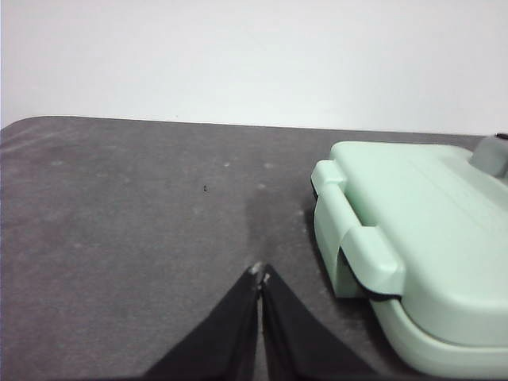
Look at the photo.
Give me the depth of the lid. Give it in millimetres. Leave out the unit. 240
Does the lid lie left or right of the jaws? right
